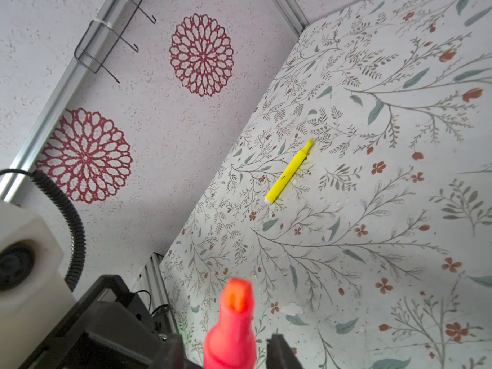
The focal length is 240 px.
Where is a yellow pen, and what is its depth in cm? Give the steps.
Location: (296, 163)
Edge pixels: (267, 202), (313, 138)
Size in pixels = √((313 - 267)² + (202 - 138)²) = 79 px
Physical size ≈ 12.5 cm
Depth = focal length × physical size / size in pixels = 240 × 12.5 / 79 = 38.0 cm
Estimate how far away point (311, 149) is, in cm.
40.2
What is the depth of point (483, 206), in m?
0.207
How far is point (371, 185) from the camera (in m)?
0.292
